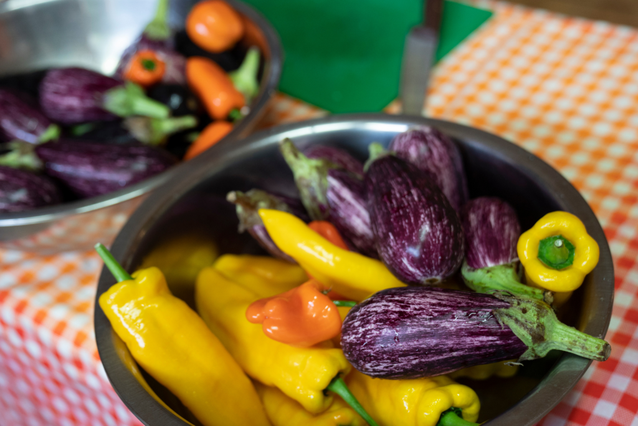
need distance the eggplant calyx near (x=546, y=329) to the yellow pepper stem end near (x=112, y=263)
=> My estimate is 0.271 meters.
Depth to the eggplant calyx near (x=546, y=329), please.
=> Looks like 0.443 meters.
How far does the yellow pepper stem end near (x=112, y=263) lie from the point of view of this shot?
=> It's about 0.511 meters away.
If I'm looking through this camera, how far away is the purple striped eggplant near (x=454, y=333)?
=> It's about 0.446 meters away.
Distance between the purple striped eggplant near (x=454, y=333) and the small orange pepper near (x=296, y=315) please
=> Best guess: 0.099 meters.
